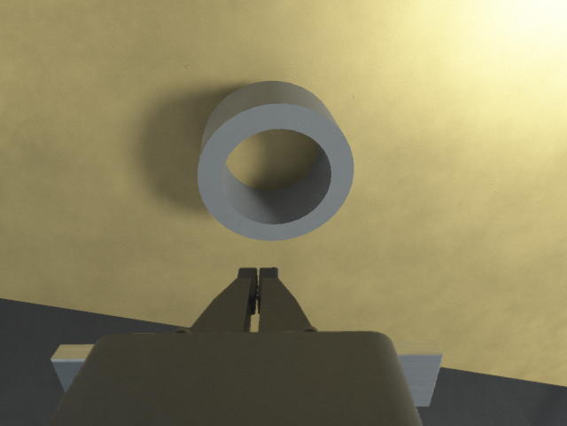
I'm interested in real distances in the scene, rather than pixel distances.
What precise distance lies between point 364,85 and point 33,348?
0.643m

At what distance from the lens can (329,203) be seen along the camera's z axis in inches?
10.39

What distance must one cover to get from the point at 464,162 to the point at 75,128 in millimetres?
315

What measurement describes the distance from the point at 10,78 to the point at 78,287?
0.197m

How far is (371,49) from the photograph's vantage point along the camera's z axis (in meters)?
0.250

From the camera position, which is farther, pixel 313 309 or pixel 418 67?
pixel 313 309

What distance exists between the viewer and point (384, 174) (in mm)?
312

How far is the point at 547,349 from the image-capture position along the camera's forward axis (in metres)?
0.525

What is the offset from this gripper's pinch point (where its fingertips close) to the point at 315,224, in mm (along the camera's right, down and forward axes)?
(35, -18, 124)

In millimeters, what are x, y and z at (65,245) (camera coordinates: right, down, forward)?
(-194, 29, 317)

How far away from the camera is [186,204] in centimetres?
30.7

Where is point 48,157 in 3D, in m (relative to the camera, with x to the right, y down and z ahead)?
(-0.177, -0.042, 0.268)

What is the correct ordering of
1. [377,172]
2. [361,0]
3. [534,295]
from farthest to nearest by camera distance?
[534,295] > [377,172] > [361,0]

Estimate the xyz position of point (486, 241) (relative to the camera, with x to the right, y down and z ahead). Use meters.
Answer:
(0.214, 0.030, 0.377)

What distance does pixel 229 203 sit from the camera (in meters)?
0.254

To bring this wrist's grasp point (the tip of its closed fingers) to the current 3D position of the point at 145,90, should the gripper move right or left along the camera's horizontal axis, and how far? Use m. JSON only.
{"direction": "left", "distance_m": 0.085}

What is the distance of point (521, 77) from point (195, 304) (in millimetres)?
359

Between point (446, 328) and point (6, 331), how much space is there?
675mm

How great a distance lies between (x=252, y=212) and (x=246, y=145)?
0.174ft

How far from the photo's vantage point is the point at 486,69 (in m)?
0.268

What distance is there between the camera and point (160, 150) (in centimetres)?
27.5

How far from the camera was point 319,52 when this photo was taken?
247 millimetres

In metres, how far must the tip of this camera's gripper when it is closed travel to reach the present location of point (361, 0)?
0.193

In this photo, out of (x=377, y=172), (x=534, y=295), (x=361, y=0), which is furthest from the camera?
(x=534, y=295)

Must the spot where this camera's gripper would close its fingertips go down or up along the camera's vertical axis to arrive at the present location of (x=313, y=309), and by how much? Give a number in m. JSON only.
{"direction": "down", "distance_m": 0.083}

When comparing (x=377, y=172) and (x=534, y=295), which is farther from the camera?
(x=534, y=295)

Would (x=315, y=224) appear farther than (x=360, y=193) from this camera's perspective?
No
